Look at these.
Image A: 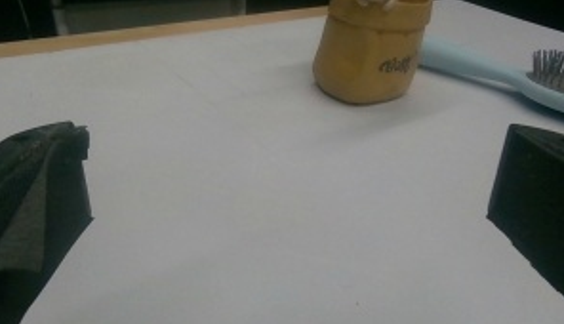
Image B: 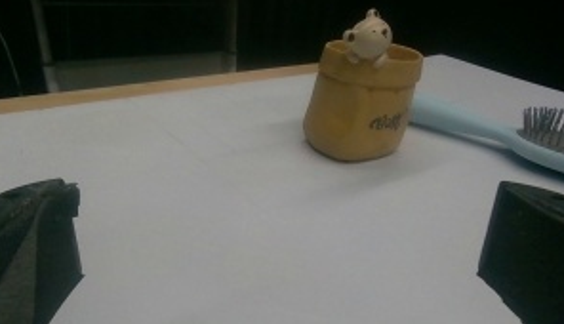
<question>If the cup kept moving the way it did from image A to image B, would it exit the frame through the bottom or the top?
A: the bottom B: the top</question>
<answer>A</answer>
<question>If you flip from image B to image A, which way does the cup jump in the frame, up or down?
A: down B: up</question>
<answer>B</answer>
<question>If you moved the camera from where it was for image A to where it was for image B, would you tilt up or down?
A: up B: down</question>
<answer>A</answer>
